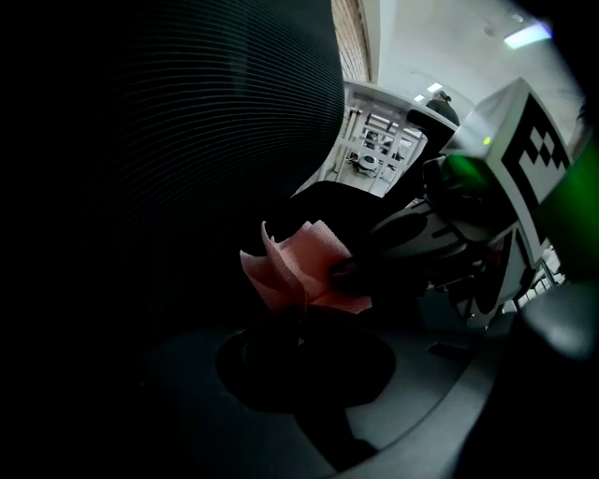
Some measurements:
The camera sees the point at (329, 252) at a depth of 13.0 centimeters.
The camera sees the point at (417, 162) at a depth of 22.1 centimeters.
The camera sees the point at (390, 254) at a depth of 8.4 centimeters.
